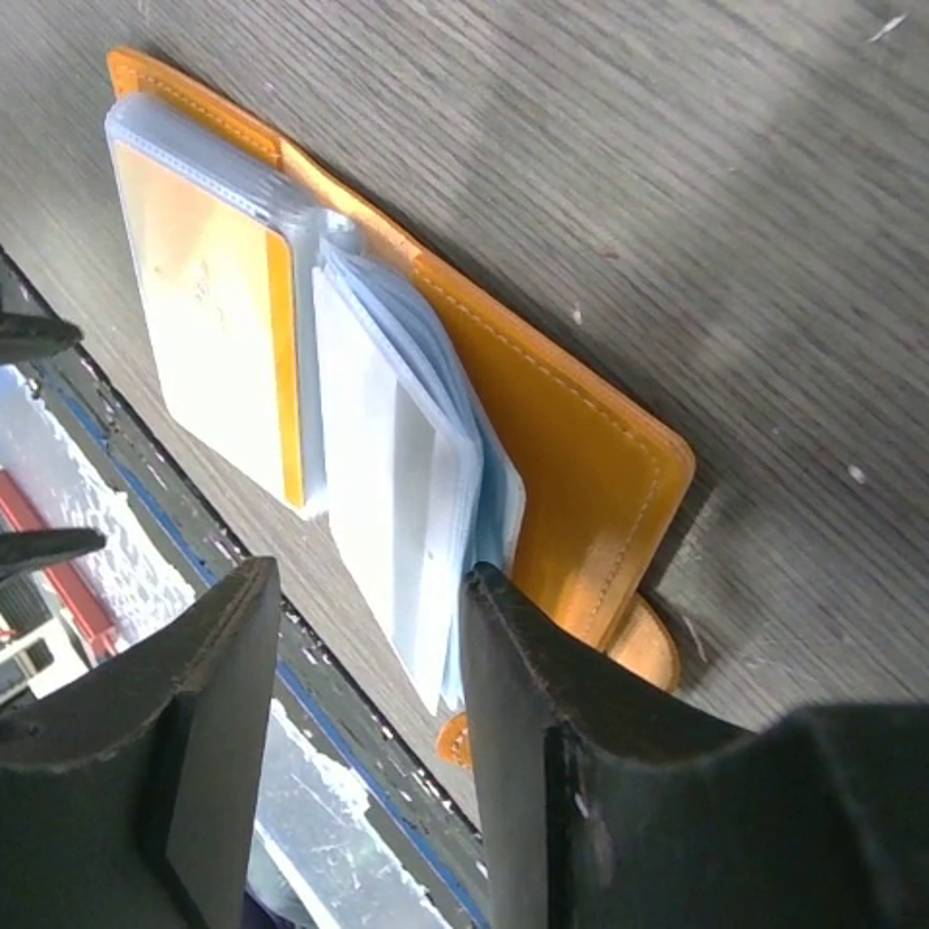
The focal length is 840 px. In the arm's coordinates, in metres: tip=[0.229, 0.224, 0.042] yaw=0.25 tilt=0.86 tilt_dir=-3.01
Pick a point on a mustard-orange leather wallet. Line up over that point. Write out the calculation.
Mustard-orange leather wallet: pixel (604, 465)
Going straight down, the gripper lands at: (435, 527)
Gap right in the picture ≈ 0.025 m
Gap up in the picture ≈ 0.027 m
Picture right, in the arm's axes = (cos(yaw), sin(yaw)) = (cos(0.25), sin(0.25)) = (0.969, 0.247)
Picture up, in the arm's axes = (-sin(yaw), cos(yaw)) = (-0.247, 0.969)
Move = gap right × picture right + gap up × picture up = 0.025 × (0.969, 0.247) + 0.027 × (-0.247, 0.969) = (0.018, 0.032) m
Target = tip + move = (0.229, 0.224) + (0.018, 0.032) = (0.247, 0.256) m
Length of the move = √(0.018² + 0.032²) = 0.037 m
Already lined up (within 0.02 m)? 0.037 ≥ 0.02, so no
